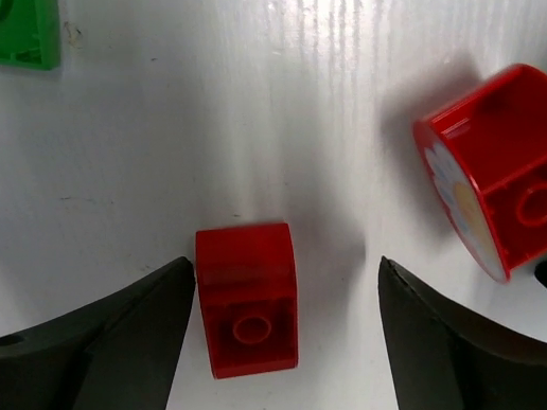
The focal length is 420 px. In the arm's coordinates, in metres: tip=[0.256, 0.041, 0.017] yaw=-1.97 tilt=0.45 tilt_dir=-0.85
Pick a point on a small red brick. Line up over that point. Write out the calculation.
Small red brick: at (246, 300)
Spot straight below the gripper: (284, 267)
Gap right in the image ~ -0.015 m
Gap up in the image ~ -0.001 m
Image right, in the arm's axes = (cos(yaw), sin(yaw)) = (cos(-1.97), sin(-1.97)) = (-0.389, -0.921)
Image up, in the arm's axes = (-sin(yaw), cos(yaw)) = (0.921, -0.389)
Move = gap right * image right + gap up * image up = -0.015 * (-0.389, -0.921) + (-0.001) * (0.921, -0.389) = (0.005, 0.014) m
Target = tip + move = (0.256, 0.041) + (0.005, 0.014) = (0.261, 0.055) m
Distance to move = sqrt(0.005**2 + 0.014**2) = 0.015 m
Lined up before moving (within 0.02 m)? 0.015 < 0.02, so yes
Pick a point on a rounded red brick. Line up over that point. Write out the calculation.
Rounded red brick: at (509, 167)
Spot straight below the gripper: (284, 267)
Gap right in the image ~ 0.054 m
Gap up in the image ~ 0.047 m
Image right, in the arm's axes = (cos(yaw), sin(yaw)) = (cos(-1.97), sin(-1.97)) = (-0.389, -0.921)
Image up, in the arm's axes = (-sin(yaw), cos(yaw)) = (0.921, -0.389)
Move = gap right * image right + gap up * image up = 0.054 * (-0.389, -0.921) + 0.047 * (0.921, -0.389) = (0.022, -0.068) m
Target = tip + move = (0.256, 0.041) + (0.022, -0.068) = (0.278, -0.027) m
Distance to move = sqrt(0.022**2 + (-0.068)**2) = 0.071 m
Lined up before moving (within 0.02 m)? 0.071 >= 0.02, so no
